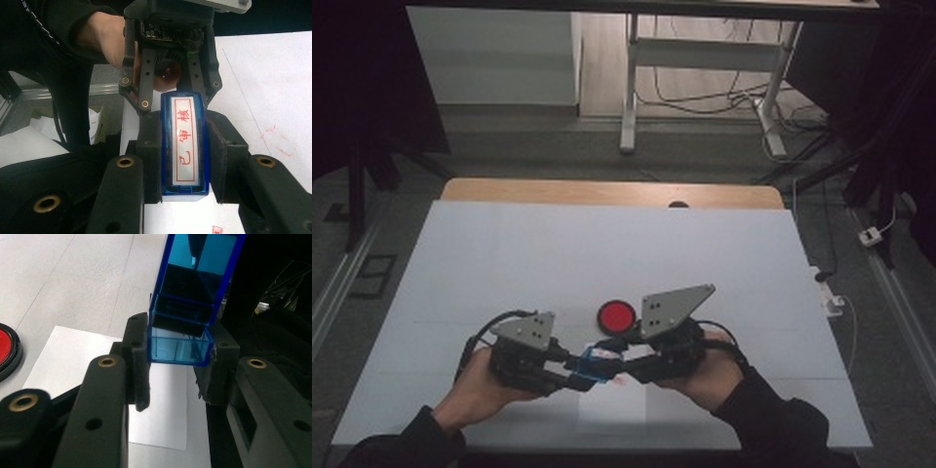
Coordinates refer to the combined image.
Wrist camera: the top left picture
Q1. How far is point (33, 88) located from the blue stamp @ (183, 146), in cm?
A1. about 165.4 centimeters

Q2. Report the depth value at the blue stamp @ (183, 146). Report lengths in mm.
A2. about 86 millimeters

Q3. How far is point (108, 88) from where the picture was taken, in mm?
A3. about 1393 millimeters

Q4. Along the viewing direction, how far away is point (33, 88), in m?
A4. about 1.487 meters

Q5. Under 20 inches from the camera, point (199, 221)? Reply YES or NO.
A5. YES

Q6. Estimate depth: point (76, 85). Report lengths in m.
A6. about 0.409 meters

